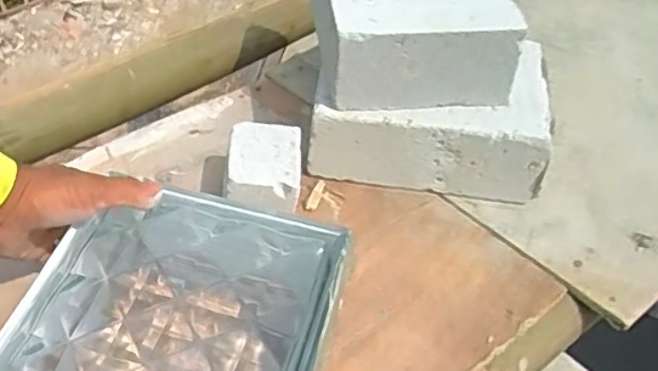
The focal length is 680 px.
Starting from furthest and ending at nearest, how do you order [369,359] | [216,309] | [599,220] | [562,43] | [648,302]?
1. [562,43]
2. [599,220]
3. [648,302]
4. [369,359]
5. [216,309]

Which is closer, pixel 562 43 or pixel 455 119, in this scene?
pixel 455 119

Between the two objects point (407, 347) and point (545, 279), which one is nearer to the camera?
point (407, 347)

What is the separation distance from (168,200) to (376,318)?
0.185m

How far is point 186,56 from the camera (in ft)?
2.609

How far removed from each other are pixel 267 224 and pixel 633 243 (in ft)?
1.062

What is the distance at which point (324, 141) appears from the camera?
614 millimetres

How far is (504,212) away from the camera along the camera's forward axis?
63.7 centimetres

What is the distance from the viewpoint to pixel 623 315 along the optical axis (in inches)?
22.28

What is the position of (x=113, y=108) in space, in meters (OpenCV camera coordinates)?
(-0.242, -0.086, 0.741)

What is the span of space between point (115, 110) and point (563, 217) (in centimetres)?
46.3

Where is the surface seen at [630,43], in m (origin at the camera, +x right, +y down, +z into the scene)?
(0.317, -0.151, 0.823)

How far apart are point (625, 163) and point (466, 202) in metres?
0.158

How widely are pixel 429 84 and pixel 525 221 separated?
149mm

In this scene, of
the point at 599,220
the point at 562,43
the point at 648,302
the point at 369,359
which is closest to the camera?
the point at 369,359

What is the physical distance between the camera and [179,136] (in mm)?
666

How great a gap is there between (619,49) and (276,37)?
38.1 cm

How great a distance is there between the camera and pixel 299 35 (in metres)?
0.880

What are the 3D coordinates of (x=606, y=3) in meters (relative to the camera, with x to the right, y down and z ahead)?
(0.313, -0.209, 0.882)

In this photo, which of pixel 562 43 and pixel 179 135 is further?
pixel 562 43

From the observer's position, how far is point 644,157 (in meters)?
0.693

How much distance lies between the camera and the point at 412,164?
2.034 feet

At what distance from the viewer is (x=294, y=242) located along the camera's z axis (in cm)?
46.8
